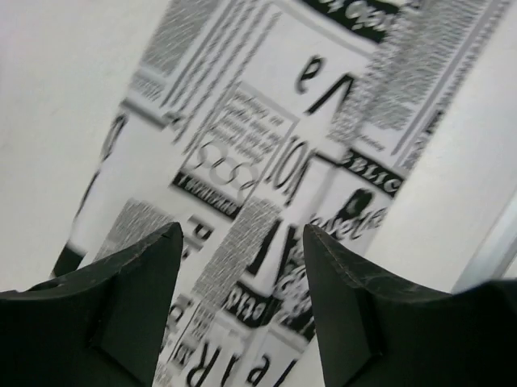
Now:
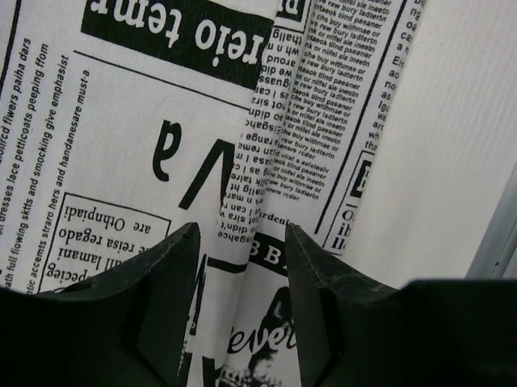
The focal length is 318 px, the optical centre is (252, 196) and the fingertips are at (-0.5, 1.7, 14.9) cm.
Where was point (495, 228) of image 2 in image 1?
out of view
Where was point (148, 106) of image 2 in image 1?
[307, 43]
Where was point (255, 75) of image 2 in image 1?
[382, 37]
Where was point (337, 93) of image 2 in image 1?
[430, 63]
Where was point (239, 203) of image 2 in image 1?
[346, 119]
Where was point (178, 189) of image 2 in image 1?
[309, 100]
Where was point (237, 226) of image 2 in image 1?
[341, 133]
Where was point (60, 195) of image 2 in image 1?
[236, 82]
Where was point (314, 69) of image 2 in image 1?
[419, 46]
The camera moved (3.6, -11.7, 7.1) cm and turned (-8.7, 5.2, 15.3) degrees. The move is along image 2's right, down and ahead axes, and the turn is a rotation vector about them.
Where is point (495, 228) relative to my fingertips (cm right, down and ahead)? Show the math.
In image 1: out of view, so can't triangulate
Depth by eye ≈ 18.1 cm
Right of the camera ≈ 14.0 cm
Down from the camera ≈ 1.8 cm
From the fingertips = (right, down, depth) - fingertips = (14.0, 1.8, 18.1) - (-0.5, 1.7, 14.9) = (14.5, 0.1, 3.2) cm
Between the fingers? no
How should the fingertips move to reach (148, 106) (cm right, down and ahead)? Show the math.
In image 1: (307, 43)
Lens distortion: small
With the camera's turn undone = (307, 43) rotated by (8.7, -5.2, -15.3) degrees = (229, -26)
Parallax in y = -26 - 106 = -132 px
Pixels from centre = -26 - 196 = -222 px
Depth = (focal length * move down - pixels from centre * move ahead) / parallax = (318 * (-11.7) - (-222) * 7.1) / (-132) = (-3720.6 - (-1576.2)) / (-132) = -2144.4 / (-132) = 16.2 cm
Right of the camera = (x - centre x) * depth / focal length = (148 - 252) * 16.2 / 318 = -5.3 cm
Down from the camera = (y - centre y) * depth / focal length = (106 - 196) * 16.2 / 318 = -4.6 cm
From the fingertips = (right, down, depth) - fingertips = (-5.3, -4.6, 16.2) - (-0.5, 1.7, 14.9) = (-4.8, -6.3, 1.3) cm
Between the fingers? no
